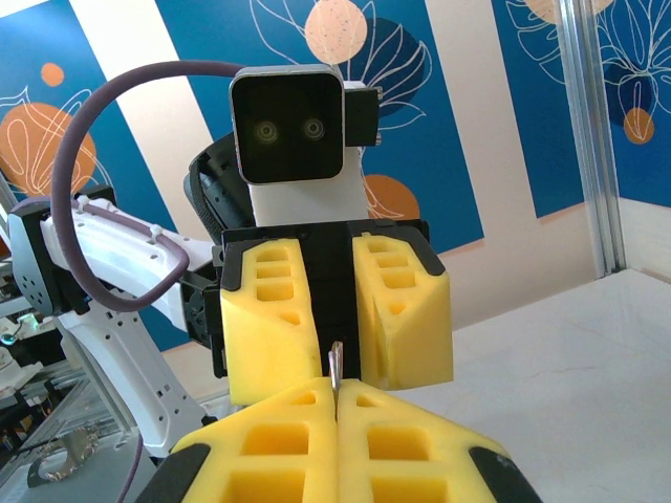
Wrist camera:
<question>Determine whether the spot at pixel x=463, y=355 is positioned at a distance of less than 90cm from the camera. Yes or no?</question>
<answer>yes</answer>
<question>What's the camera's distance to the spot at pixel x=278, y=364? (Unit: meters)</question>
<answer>0.102m</answer>
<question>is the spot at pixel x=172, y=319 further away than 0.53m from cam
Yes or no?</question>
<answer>no</answer>
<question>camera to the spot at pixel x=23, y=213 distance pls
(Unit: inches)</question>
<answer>14.2in</answer>
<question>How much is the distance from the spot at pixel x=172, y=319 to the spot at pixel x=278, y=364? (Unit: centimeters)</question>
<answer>24.0cm</answer>
